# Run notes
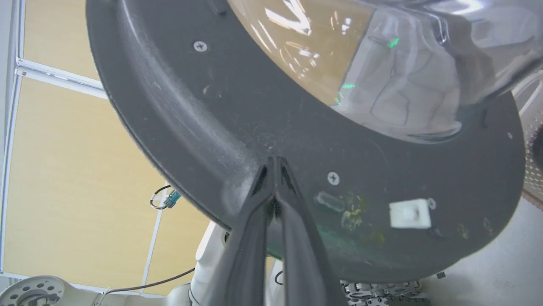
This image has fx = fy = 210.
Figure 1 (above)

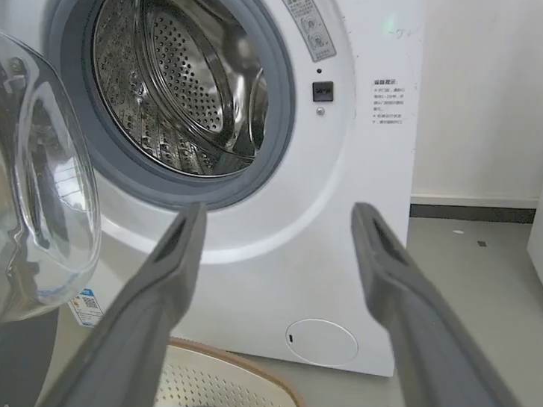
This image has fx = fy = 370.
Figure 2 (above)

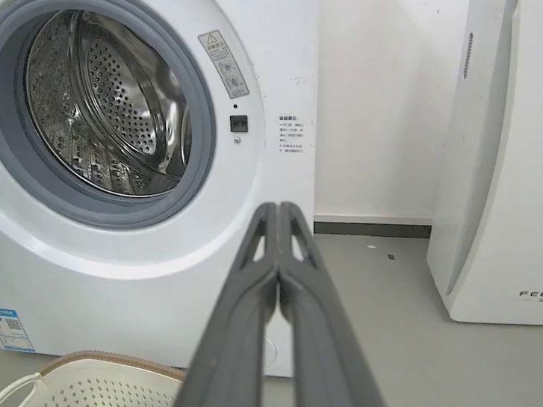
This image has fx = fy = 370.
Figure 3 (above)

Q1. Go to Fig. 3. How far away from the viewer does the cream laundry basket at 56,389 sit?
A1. 21 inches

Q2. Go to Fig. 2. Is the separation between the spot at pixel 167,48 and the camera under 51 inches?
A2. yep

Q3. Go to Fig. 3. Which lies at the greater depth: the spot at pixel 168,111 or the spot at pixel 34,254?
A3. the spot at pixel 168,111

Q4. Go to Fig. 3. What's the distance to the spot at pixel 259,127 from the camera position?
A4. 18 inches

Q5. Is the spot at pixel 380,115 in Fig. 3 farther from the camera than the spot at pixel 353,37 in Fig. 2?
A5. yep

